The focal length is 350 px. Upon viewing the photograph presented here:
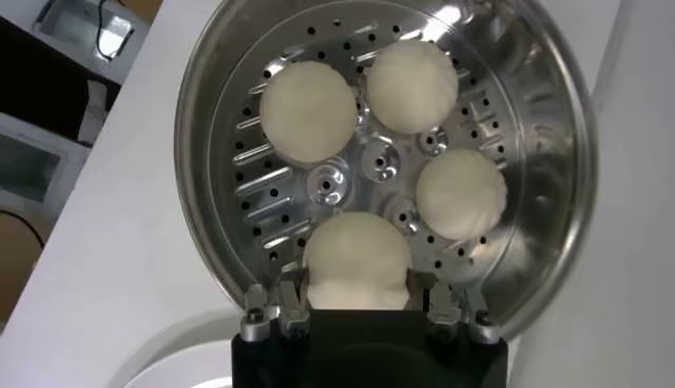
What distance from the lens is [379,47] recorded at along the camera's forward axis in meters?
0.303

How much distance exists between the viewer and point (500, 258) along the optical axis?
31.3 centimetres

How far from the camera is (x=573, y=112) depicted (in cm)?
26.6

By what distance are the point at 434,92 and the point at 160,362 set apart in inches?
14.84

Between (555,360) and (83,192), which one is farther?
(555,360)

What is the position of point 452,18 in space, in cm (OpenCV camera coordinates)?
(9.8, -15.7, 30.4)

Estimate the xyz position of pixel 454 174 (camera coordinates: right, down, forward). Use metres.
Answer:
(0.089, -0.019, 0.278)

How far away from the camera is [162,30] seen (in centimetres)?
41.7

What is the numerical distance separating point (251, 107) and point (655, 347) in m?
0.457

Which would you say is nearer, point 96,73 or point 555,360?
point 555,360

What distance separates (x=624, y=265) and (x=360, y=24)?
1.330ft

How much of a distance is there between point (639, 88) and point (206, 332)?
655 mm

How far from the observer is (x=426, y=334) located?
15.2cm

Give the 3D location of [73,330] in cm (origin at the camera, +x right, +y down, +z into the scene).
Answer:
(-29.2, 14.4, 37.7)

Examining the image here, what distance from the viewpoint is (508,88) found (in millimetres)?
309

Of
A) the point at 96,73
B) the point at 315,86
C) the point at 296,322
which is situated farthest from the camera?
the point at 96,73

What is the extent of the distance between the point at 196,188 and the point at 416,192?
0.581 feet

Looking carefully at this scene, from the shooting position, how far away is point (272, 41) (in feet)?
0.916

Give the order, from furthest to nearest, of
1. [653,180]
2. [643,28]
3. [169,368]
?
[643,28] → [653,180] → [169,368]

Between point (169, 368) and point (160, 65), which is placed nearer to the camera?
point (169, 368)

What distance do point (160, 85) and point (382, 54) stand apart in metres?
0.282

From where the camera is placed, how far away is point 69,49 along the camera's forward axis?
882 millimetres

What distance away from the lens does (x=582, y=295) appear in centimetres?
44.4
